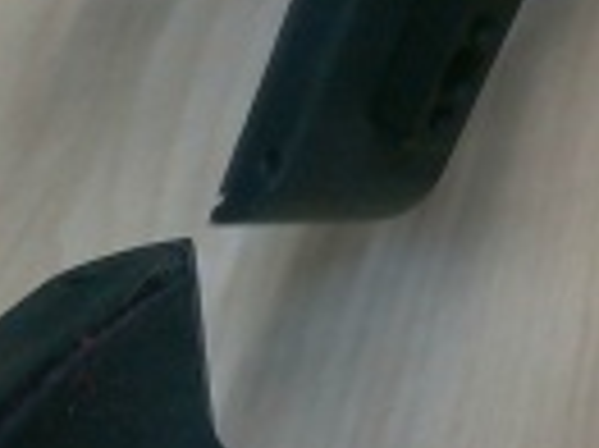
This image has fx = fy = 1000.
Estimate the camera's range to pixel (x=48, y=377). Maybe 0.068 m.
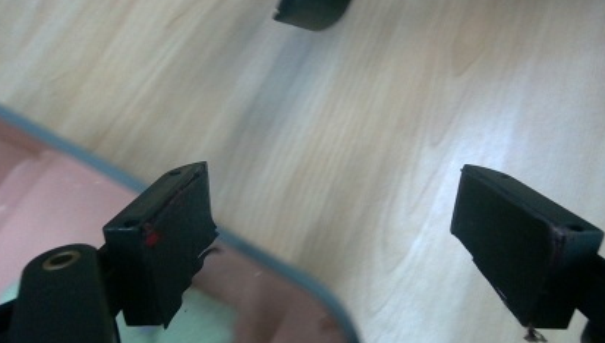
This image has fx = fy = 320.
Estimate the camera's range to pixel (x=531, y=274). Maybe 0.070 m.
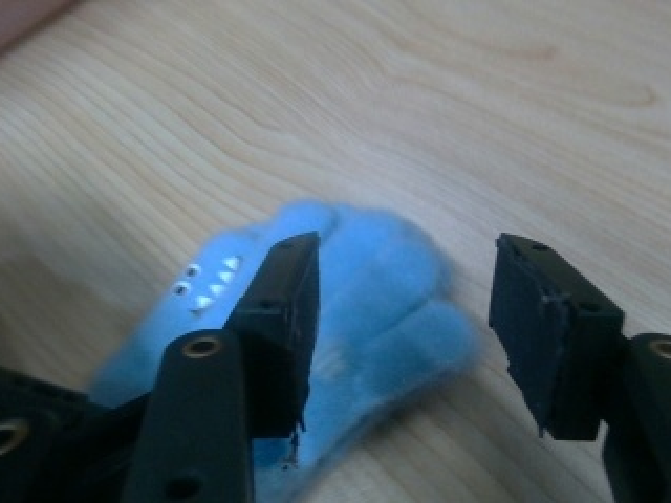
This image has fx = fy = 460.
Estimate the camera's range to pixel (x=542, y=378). Maybe 0.077 m.
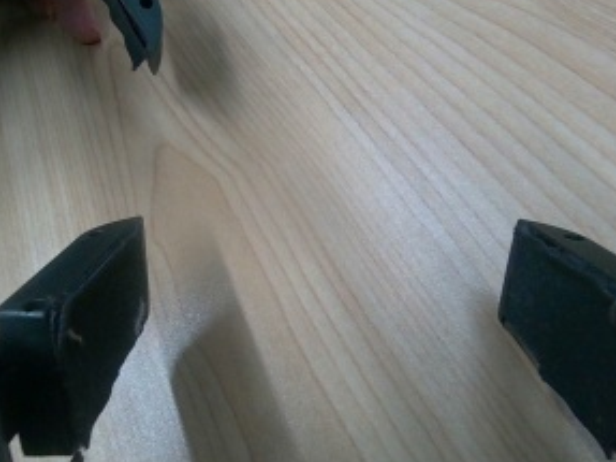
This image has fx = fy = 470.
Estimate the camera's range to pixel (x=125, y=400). Maybe 0.104 m.
